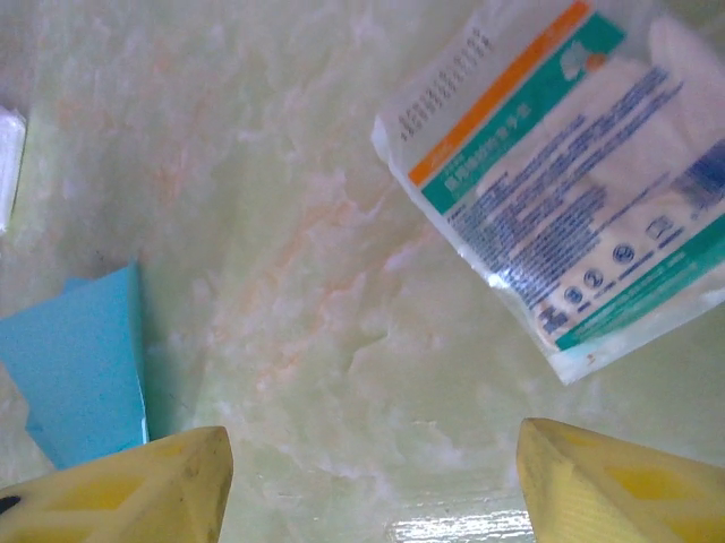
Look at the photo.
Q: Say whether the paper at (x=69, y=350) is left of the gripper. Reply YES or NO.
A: YES
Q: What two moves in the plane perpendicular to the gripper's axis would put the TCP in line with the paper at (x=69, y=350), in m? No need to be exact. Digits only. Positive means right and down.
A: (-0.18, 0.08)
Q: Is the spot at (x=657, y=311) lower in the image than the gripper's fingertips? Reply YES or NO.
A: NO
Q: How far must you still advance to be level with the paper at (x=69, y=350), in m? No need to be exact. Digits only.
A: 0.15
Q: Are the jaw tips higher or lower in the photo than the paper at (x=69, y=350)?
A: lower
